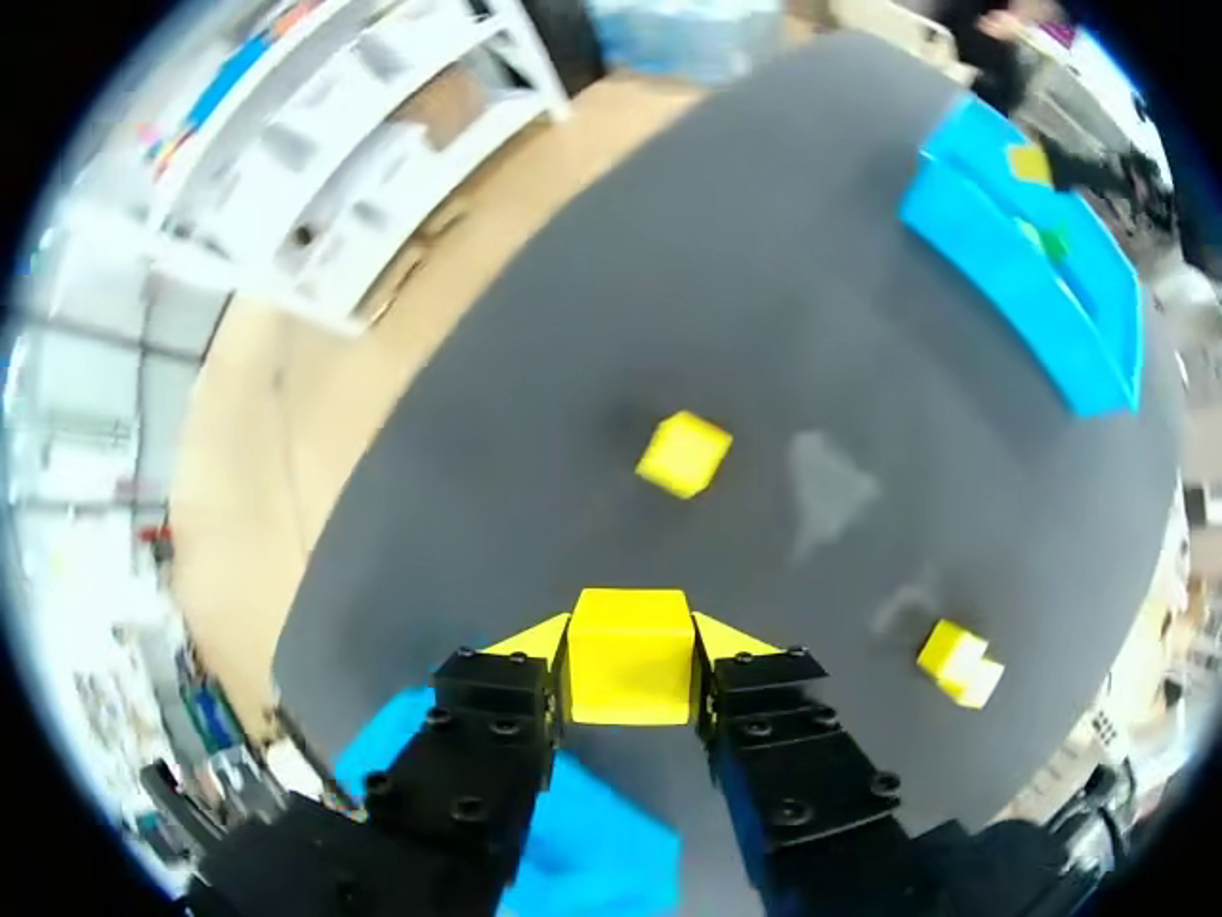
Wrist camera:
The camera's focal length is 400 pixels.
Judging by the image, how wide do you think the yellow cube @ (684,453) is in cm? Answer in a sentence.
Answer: I'd put it at 3.4cm.
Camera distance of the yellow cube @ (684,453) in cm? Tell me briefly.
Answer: Roughly 19.4cm from the viewpoint.
